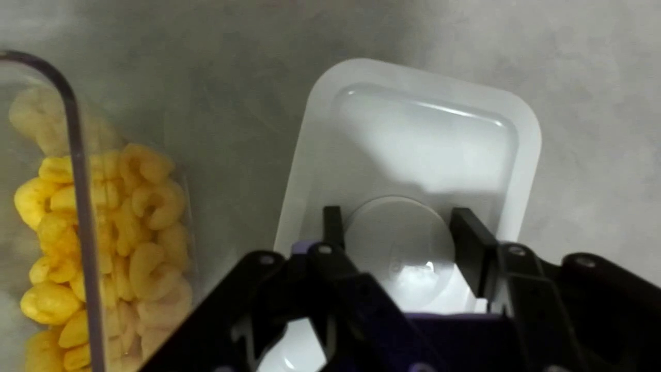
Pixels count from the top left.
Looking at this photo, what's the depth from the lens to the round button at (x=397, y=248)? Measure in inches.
Depth: 6.6 in.
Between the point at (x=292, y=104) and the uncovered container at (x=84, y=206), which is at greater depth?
The point at (x=292, y=104), I'd say.
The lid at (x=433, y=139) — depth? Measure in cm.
About 17.2 cm from the camera.
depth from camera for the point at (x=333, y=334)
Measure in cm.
Around 10.3 cm.
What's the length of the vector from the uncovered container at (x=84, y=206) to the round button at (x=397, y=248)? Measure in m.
That's roughly 0.137 m.
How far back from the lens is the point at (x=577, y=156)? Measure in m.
Around 0.305 m.
